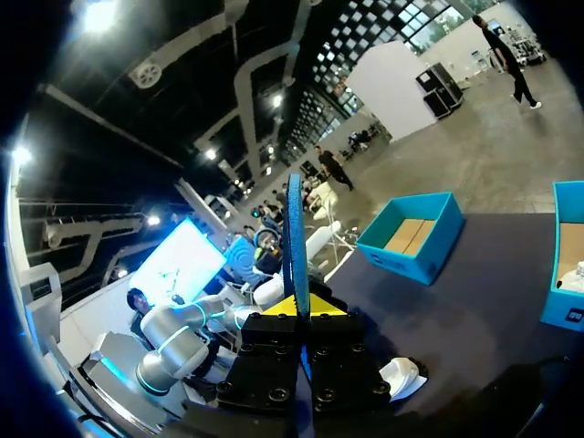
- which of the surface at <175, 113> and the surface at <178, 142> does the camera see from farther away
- the surface at <178, 142>
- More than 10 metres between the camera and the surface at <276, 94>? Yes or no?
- no
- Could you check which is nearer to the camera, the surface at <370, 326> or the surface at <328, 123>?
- the surface at <370, 326>
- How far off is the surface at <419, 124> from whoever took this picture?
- approximately 4.42 metres
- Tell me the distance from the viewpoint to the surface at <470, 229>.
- approximately 0.50 metres
